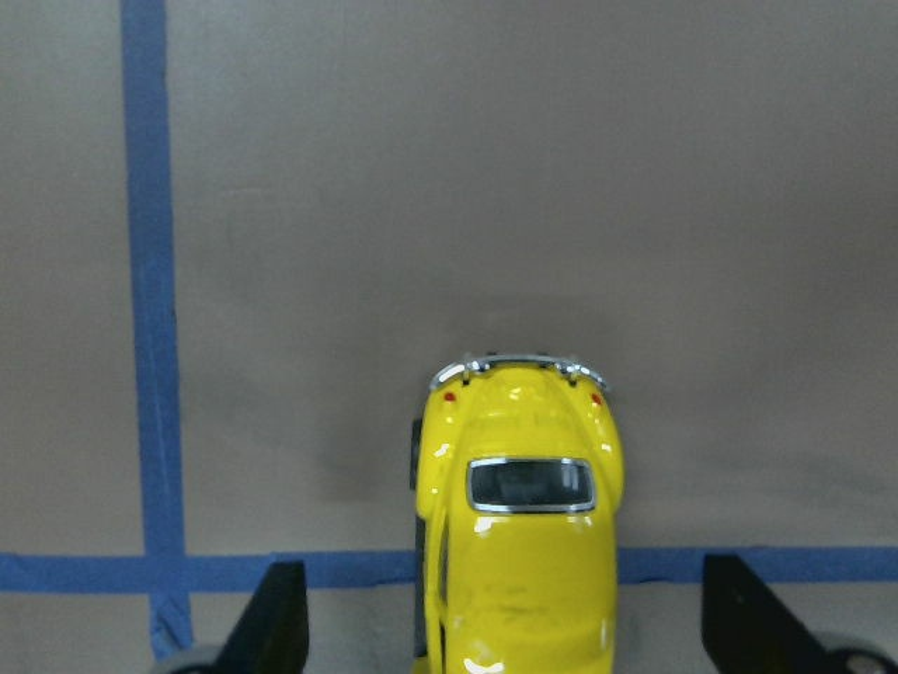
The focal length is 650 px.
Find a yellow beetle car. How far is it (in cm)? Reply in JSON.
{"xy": [515, 445], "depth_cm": 13.9}
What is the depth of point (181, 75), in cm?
15.0
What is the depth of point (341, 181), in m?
0.155
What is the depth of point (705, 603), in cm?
13.4
